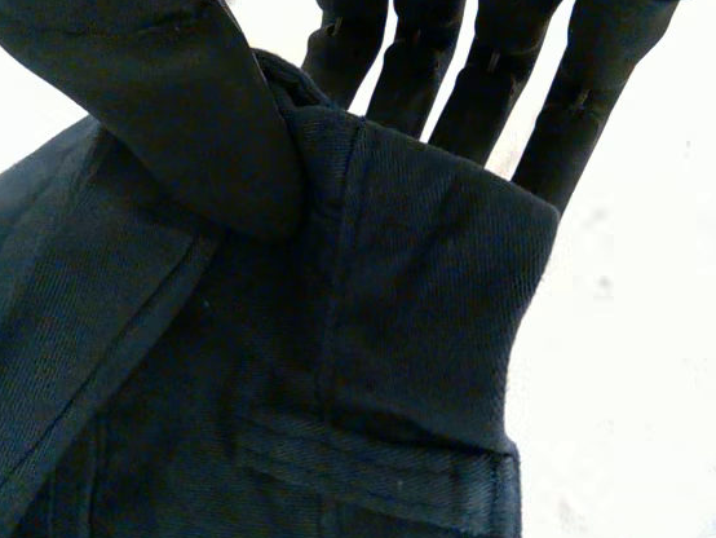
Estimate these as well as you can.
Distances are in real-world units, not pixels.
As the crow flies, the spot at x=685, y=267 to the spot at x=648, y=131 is 0.165 m.
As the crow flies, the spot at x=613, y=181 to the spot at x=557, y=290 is 0.146 m.
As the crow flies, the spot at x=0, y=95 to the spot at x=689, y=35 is 0.781 m.
